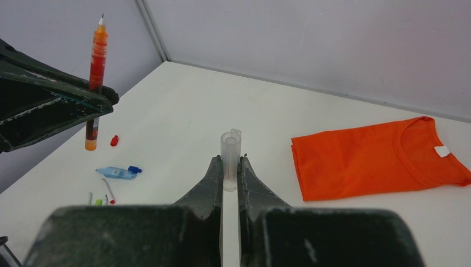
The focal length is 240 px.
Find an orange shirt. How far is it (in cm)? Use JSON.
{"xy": [376, 158], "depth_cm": 47.3}
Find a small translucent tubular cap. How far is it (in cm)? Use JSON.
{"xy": [231, 138], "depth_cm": 13.2}
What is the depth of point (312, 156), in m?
0.503
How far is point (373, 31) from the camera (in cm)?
51.2
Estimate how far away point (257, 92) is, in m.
0.708
